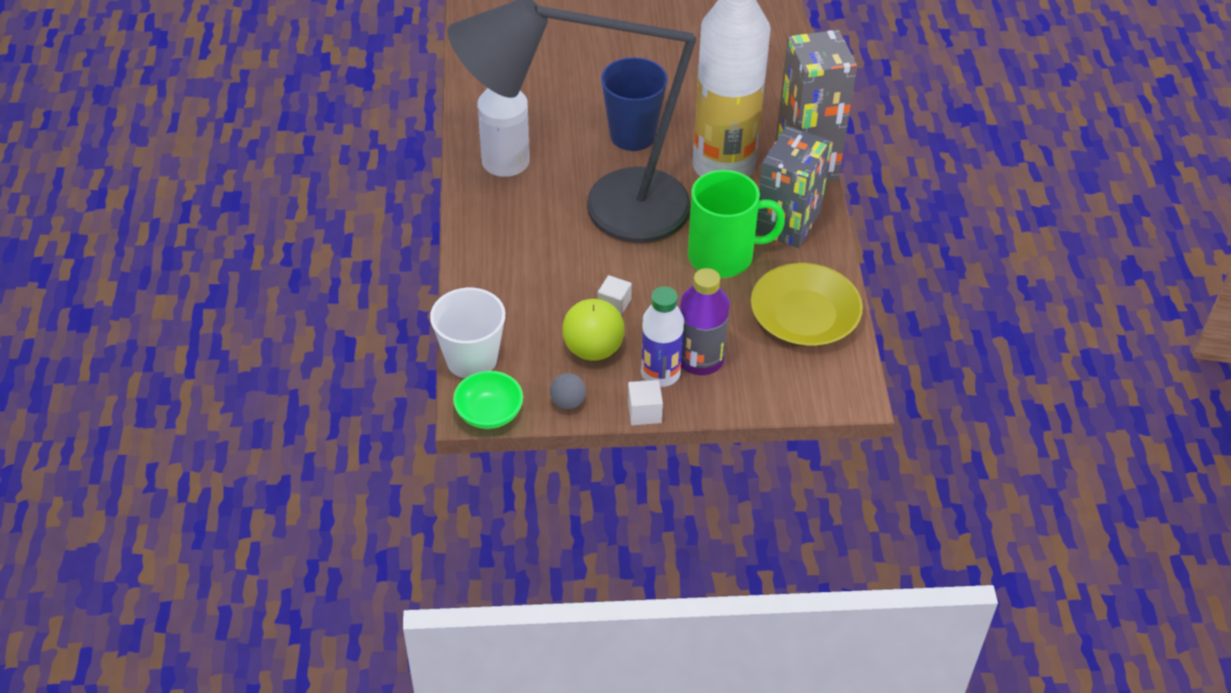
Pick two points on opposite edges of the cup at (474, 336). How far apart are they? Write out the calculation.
Real span ≈ 10.5 cm
Edge pixels: (459, 289), (486, 370)
Span in pixels = √((486 − 459)² + (370 − 289)²) = 85 px
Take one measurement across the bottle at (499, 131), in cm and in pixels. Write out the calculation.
Real span ≈ 6.4 cm
Edge pixels: (480, 133), (527, 130)
Span in pixels = √((527 − 480)² + (133 − 130)²) = 47 px
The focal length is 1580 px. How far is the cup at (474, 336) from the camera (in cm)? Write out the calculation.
Distance = focal length × real span / span in pixels = 1580 × 10.5 / 85 = 195.2 cm
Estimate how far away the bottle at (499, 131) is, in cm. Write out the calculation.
Distance = focal length × real span / span in pixels = 1580 × 6.4 / 47 = 215.1 cm
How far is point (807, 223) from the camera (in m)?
2.08
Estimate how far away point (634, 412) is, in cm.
187.0
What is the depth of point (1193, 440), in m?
3.06
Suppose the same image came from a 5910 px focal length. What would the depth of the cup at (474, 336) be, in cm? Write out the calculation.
Distance = focal length × real span / span in pixels = 5910 × 10.5 / 85 = 730.1 cm
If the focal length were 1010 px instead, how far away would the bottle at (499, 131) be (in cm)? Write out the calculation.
Distance = focal length × real span / span in pixels = 1010 × 6.4 / 47 = 137.5 cm
